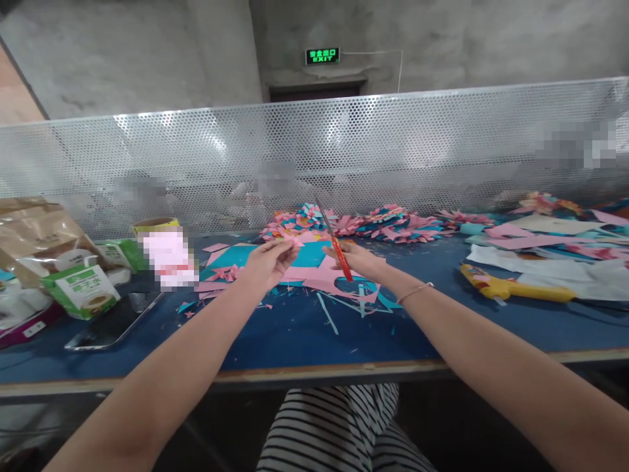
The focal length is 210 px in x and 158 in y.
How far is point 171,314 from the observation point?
0.32 metres

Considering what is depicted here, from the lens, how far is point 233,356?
9.86 inches

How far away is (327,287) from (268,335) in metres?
0.15

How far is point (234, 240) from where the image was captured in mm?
675

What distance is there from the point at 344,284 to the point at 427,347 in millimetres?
165

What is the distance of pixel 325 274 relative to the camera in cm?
43.9

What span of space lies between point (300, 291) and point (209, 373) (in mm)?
208

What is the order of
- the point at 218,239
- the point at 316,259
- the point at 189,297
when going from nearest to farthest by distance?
the point at 189,297, the point at 316,259, the point at 218,239

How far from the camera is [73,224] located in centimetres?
39.6

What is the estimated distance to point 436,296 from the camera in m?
0.28

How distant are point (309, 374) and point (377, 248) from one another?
417 millimetres

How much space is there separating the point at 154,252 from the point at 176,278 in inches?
3.43

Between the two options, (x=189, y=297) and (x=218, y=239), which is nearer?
(x=189, y=297)

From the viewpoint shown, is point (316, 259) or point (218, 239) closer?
point (316, 259)

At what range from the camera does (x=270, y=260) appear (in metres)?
0.31

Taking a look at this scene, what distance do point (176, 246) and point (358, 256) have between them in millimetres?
372

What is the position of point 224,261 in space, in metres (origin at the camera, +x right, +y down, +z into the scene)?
(-0.231, 0.087, 0.511)

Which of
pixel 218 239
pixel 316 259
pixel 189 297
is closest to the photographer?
pixel 189 297

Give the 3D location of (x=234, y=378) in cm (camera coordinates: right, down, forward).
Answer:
(-9.3, 22.1, 23.2)

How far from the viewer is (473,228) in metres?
0.67

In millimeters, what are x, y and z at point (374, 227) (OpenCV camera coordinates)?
(176, -35, 683)

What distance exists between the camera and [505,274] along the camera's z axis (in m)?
0.46
